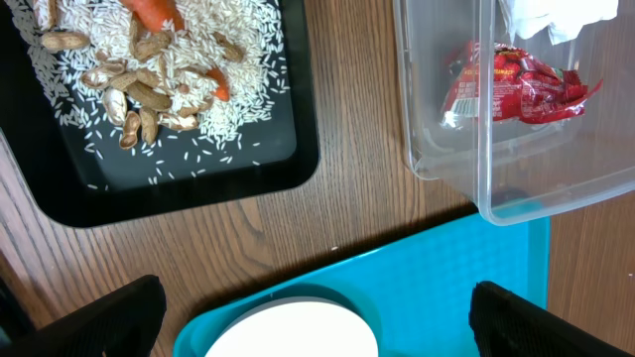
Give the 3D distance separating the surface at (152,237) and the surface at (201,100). Taking depth into account, the surface at (152,237) and the surface at (201,100) are 12.4 centimeters apart.
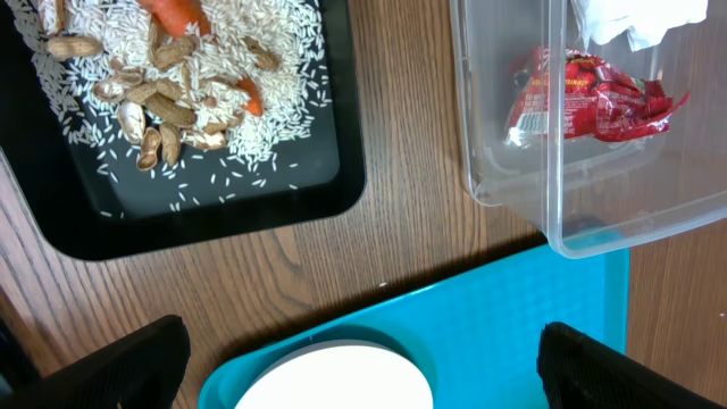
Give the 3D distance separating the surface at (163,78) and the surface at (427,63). Taking depth into account, the surface at (163,78) and the surface at (427,63) are 17.2 centimeters apart.
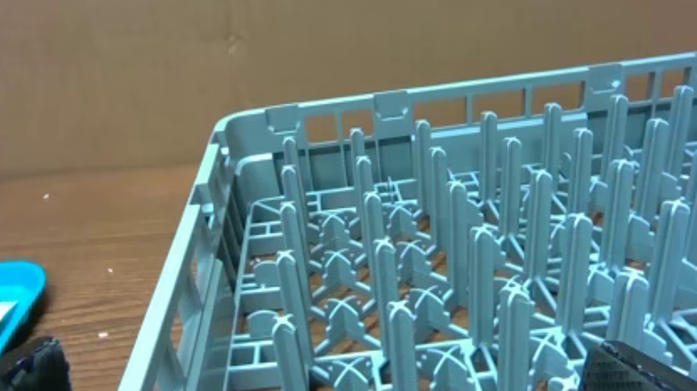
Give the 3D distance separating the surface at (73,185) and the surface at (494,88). Taking depth into account, the surface at (73,185) and the surface at (494,88) are 48.3 centimeters apart.
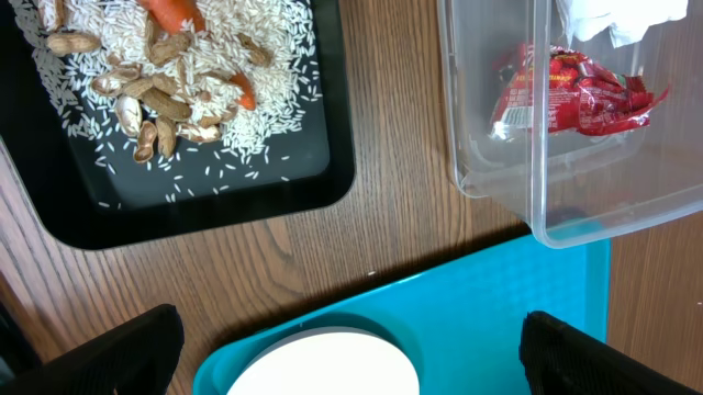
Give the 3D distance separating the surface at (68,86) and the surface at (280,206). Taking depth into account, the surface at (68,86) and the surface at (280,206) are 14.9 centimeters apart.
